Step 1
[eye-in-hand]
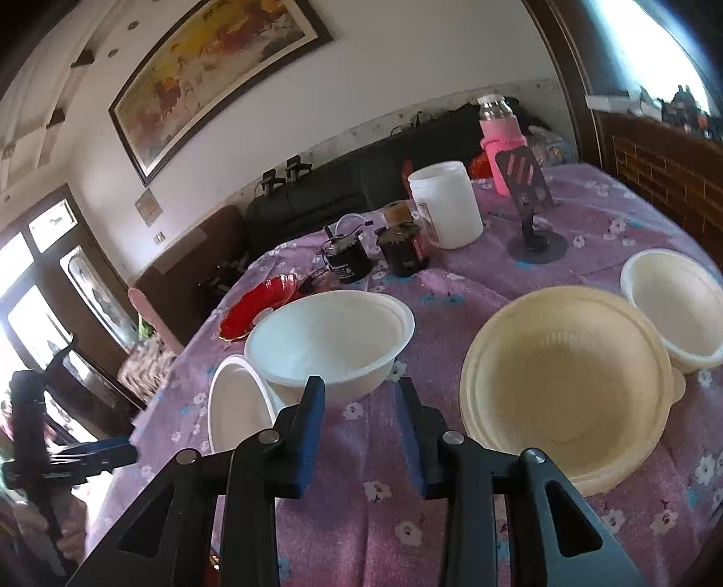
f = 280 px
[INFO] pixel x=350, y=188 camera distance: 138.7 centimetres.
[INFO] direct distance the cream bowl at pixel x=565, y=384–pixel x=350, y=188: 143.4 centimetres.
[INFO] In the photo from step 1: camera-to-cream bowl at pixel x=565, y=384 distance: 15.7 centimetres.
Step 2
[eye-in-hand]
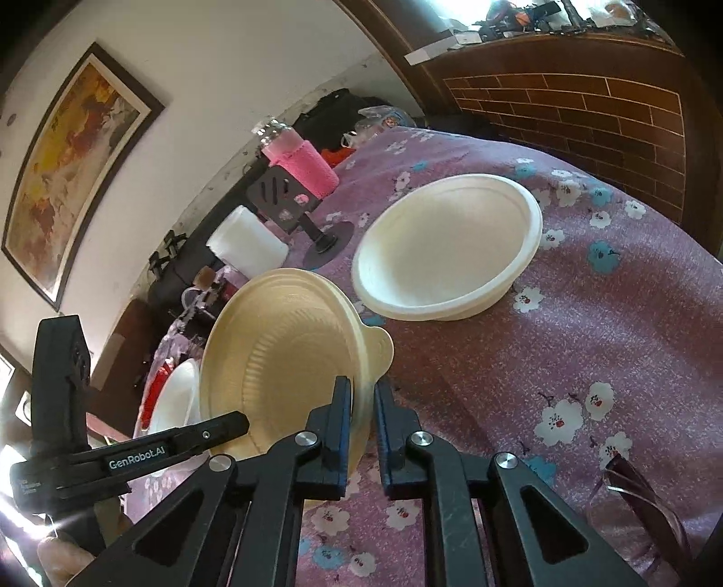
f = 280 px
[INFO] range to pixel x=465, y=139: 28.8 centimetres.
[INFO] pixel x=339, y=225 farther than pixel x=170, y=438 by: 26.0 centimetres.
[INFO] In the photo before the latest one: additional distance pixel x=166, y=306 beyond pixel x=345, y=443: 98.0 centimetres.
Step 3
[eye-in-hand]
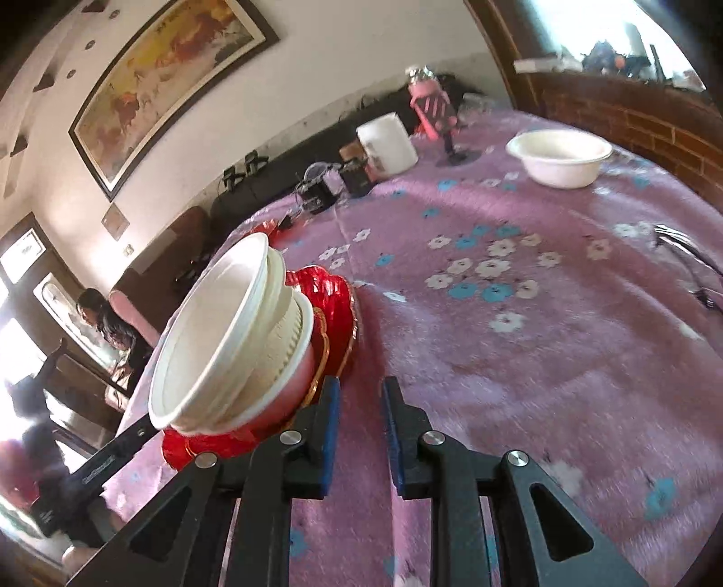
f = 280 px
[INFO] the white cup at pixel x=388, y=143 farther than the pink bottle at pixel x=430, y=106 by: 7.3 centimetres.
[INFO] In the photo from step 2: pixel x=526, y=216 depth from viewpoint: 13.7 centimetres.
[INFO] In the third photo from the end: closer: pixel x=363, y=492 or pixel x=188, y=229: Pixel x=363, y=492.
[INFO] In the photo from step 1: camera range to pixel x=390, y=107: 124.6 centimetres.
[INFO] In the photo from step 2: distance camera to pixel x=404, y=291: 19.2 centimetres.
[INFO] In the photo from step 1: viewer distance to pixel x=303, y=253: 61.2 centimetres.
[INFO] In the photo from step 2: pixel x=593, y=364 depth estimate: 10.4 centimetres.
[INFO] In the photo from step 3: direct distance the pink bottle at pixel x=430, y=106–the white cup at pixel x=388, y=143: 10.5 centimetres.
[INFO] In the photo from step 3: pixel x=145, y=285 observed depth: 116.1 centimetres.
